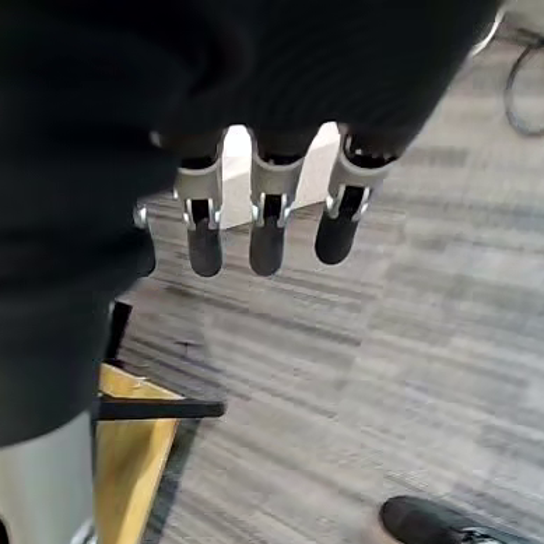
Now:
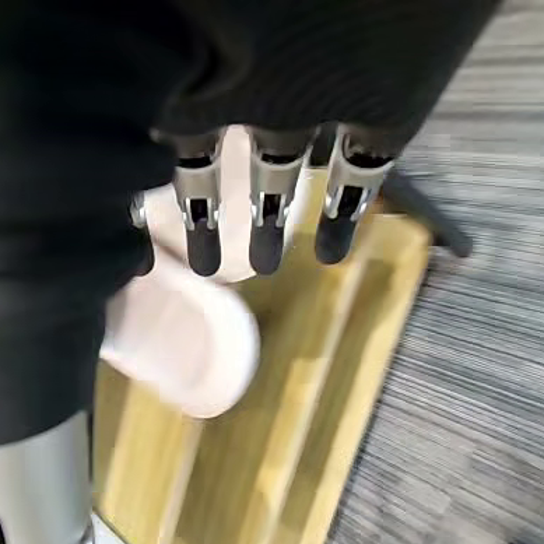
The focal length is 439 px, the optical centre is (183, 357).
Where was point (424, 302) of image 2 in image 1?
[179, 451]
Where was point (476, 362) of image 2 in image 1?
[214, 506]
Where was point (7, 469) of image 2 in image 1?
on the gripper
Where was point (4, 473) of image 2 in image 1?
on the gripper
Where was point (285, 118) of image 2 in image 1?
on the gripper
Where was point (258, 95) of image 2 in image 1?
on the gripper
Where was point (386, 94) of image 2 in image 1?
on the gripper
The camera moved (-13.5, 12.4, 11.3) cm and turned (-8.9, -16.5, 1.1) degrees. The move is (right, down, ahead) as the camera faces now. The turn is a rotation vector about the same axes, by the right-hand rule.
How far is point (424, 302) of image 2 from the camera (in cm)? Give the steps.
Match in image 1: (179, 451)
Lens distortion: small
Corrected for the turn = (179, 451) rotated by (8.9, 16.5, -1.1) degrees = (309, 382)
Disparity in x = 309 − 424 = -115 px
Pixels from centre = 309 − 183 = 126 px
Depth = (focal length × move right − pixels from centre × move ahead) ÷ disparity = (439 × (-13.5) − 126 × 11.3) ÷ (-115) = (-5926.5 − 1423.8) ÷ (-115) = -7350.3 ÷ (-115) = 63.9 cm
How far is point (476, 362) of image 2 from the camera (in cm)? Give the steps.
Match in image 1: (214, 506)
Lens distortion: small
Corrected for the turn = (214, 506) rotated by (8.9, 16.5, -1.1) degrees = (346, 438)
Disparity in x = 346 − 476 = -130 px
Pixels from centre = 346 − 183 = 163 px
Depth = (focal length × move right − pixels from centre × move ahead) ÷ disparity = (439 × (-13.5) − 163 × 11.3) ÷ (-130) = (-5926.5 − 1841.9) ÷ (-130) = -7768.4 ÷ (-130) = 59.8 cm
